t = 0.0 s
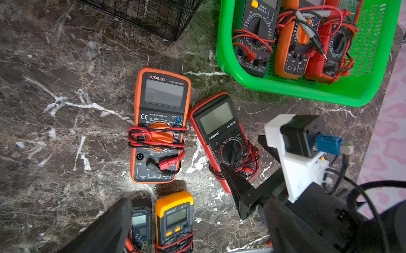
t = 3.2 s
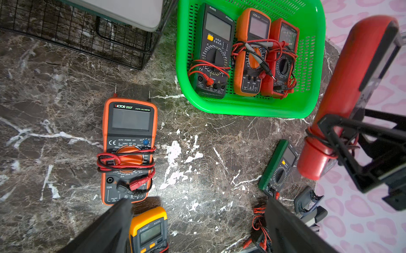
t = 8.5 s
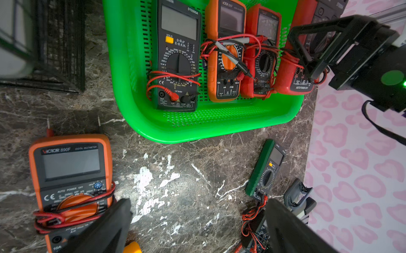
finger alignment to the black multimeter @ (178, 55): 32 mm to the left and 81 mm up
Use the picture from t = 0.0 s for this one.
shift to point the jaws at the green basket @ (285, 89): 131 mm to the right and 38 mm up
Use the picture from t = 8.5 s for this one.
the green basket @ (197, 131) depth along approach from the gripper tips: 112 mm
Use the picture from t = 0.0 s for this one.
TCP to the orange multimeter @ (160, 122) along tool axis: 133 mm
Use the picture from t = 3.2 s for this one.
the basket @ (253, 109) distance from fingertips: 219 mm
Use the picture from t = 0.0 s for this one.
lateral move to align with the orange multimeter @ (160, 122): 58 mm to the left
